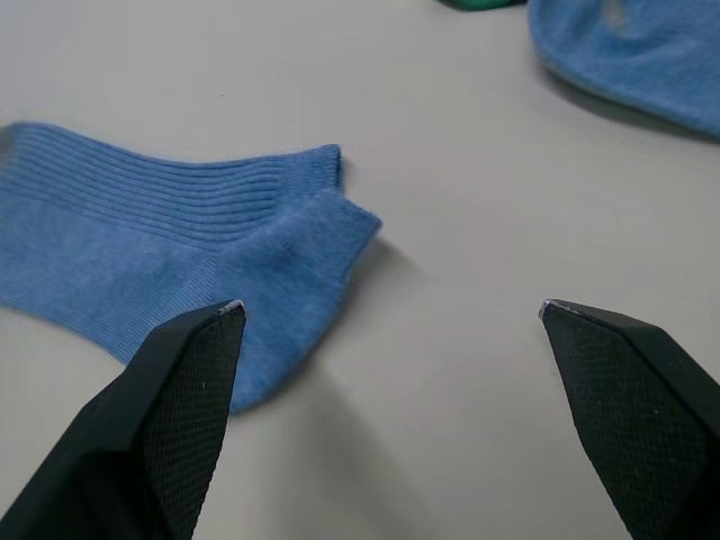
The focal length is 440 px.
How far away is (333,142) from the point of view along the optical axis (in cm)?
17.9

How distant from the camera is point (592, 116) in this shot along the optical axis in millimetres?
172

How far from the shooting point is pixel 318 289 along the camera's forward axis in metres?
0.14

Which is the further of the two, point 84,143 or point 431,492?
point 84,143

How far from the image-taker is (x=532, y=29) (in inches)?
7.14

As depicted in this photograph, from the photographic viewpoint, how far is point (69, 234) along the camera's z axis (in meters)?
0.17

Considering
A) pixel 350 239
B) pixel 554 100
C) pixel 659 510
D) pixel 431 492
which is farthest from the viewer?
pixel 554 100

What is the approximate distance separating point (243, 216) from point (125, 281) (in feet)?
0.15

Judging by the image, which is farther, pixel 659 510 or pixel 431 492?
pixel 431 492

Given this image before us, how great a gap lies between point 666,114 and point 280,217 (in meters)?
0.15

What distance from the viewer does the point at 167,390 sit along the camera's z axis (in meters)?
0.06

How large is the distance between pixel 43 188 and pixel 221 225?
0.09 meters

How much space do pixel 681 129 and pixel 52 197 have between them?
0.25 meters

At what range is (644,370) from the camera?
6.8 cm

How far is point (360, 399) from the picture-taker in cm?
12.3

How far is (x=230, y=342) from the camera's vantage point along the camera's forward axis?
0.09 m

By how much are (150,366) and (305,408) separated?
0.209ft

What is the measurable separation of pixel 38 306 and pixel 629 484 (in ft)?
0.57

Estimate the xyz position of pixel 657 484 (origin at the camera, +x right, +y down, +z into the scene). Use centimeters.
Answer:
(4.4, 3.2, 6.4)

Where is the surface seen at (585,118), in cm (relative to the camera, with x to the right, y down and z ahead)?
(8.9, -5.9, 17.2)

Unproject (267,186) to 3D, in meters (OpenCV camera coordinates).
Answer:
(-0.034, -0.031, 0.163)

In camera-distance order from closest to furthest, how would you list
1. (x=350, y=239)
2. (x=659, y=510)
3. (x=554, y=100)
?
(x=659, y=510) → (x=350, y=239) → (x=554, y=100)
